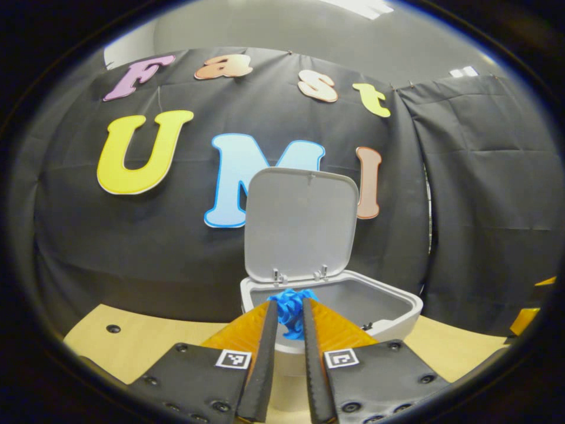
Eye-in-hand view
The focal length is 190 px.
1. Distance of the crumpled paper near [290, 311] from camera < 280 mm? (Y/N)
Y
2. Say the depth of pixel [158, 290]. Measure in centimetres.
Approx. 44.9 cm
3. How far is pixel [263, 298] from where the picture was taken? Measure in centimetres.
Approx. 28.9 cm
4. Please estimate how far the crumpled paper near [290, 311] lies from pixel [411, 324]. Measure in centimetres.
Approx. 16.0 cm
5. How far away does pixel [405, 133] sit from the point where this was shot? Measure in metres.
Approx. 0.818 m
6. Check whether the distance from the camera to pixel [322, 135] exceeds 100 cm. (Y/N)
N
